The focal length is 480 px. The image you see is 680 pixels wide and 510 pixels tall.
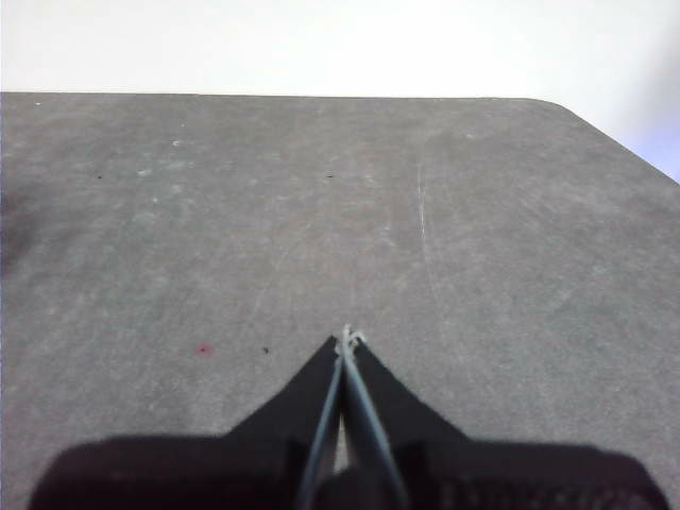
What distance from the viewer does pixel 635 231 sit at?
1.426 feet

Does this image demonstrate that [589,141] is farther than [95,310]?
Yes

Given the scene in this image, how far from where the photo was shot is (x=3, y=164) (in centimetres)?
49.2

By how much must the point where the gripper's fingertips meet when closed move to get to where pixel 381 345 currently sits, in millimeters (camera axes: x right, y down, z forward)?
(21, 32, 166)

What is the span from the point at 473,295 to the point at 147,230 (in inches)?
10.50

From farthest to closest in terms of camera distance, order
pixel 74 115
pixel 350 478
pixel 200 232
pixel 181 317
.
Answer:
1. pixel 74 115
2. pixel 200 232
3. pixel 181 317
4. pixel 350 478

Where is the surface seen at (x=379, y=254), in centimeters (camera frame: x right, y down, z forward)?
(2.5, 0.1, 38.6)

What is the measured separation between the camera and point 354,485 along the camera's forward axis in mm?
81

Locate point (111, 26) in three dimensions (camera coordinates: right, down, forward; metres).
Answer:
(-0.319, -0.306, 0.646)

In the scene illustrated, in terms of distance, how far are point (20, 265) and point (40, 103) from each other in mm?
417

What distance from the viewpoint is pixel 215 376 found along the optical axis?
273mm

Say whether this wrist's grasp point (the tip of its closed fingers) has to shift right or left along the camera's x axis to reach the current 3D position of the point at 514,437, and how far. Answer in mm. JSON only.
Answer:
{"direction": "right", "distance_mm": 86}

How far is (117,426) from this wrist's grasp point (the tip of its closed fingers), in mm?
171

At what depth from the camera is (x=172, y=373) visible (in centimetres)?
27.4

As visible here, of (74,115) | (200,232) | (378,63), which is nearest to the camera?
(200,232)

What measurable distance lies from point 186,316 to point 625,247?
36.0cm

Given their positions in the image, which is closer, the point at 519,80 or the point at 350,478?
the point at 350,478

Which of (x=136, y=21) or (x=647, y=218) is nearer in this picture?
(x=647, y=218)

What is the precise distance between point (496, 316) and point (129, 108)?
572 millimetres

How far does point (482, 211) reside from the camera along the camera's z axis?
17.85 inches

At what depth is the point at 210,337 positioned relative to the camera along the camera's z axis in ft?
0.981

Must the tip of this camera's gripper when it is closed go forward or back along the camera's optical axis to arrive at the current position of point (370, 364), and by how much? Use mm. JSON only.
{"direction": "back", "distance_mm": 24}

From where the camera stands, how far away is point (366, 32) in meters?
0.666

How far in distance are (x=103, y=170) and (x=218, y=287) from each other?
0.791 feet

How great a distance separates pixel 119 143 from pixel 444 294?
1.366ft

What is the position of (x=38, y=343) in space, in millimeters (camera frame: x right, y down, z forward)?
(-185, 54, 288)

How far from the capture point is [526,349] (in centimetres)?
30.4
